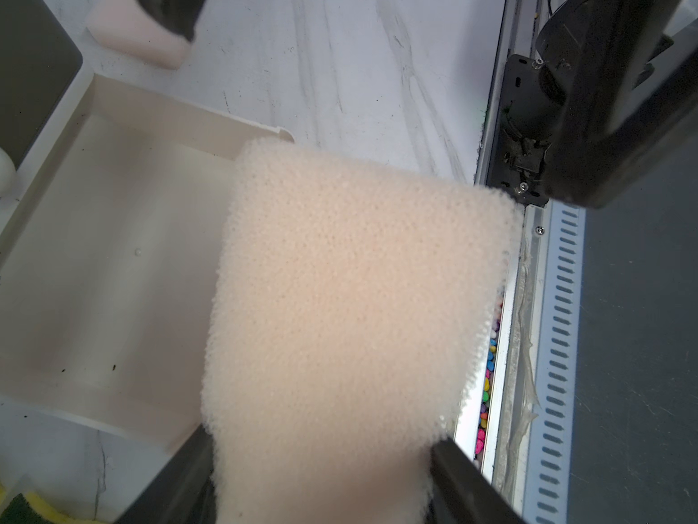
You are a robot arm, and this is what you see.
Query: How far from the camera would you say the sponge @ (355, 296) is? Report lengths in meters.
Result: 0.071
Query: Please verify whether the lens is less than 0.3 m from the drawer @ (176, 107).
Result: yes
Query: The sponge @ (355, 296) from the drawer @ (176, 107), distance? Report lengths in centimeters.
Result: 21.6
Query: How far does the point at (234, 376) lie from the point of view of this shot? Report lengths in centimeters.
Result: 7.2
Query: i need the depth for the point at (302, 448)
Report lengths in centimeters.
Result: 7.4
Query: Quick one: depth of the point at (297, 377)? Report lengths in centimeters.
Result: 7.2
